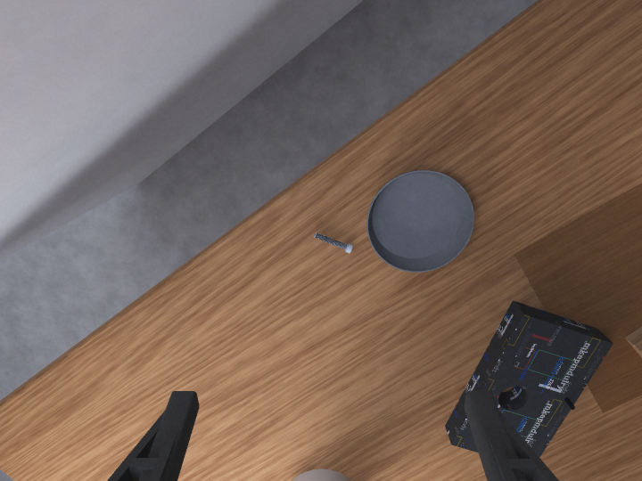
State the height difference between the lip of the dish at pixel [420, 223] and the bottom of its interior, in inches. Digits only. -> 0.8
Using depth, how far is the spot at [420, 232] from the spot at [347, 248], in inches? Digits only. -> 2.9
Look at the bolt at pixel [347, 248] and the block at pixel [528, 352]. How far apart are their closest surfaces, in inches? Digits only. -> 6.9
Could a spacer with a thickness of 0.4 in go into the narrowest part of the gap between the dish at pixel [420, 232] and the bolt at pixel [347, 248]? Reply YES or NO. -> YES
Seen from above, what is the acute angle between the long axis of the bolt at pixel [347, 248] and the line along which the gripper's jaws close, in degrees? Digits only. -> 23
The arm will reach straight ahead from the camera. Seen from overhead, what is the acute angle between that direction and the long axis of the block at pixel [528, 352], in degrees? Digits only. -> 17
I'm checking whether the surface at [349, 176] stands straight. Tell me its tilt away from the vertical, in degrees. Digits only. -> 90
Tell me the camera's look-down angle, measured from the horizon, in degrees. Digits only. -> 71
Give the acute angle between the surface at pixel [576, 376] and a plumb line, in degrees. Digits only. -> 90
